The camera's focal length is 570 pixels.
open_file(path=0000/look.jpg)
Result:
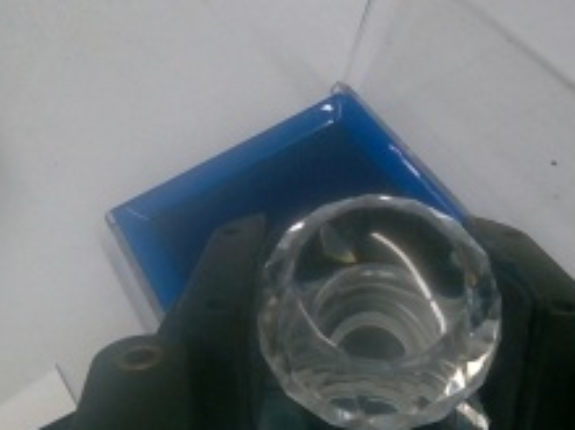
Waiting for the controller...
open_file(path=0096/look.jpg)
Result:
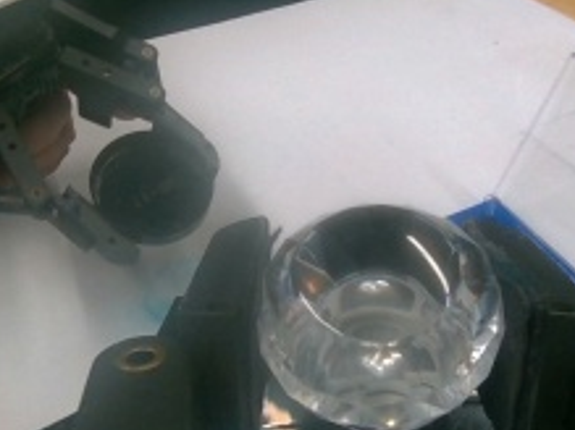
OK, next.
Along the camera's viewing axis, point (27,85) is 27 cm out.
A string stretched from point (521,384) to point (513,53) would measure 43 cm.
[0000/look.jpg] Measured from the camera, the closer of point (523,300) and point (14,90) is point (523,300).
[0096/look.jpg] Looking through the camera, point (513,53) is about 45 cm away.
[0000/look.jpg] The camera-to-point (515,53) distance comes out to 21 cm.
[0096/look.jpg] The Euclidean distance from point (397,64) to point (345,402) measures 41 cm.
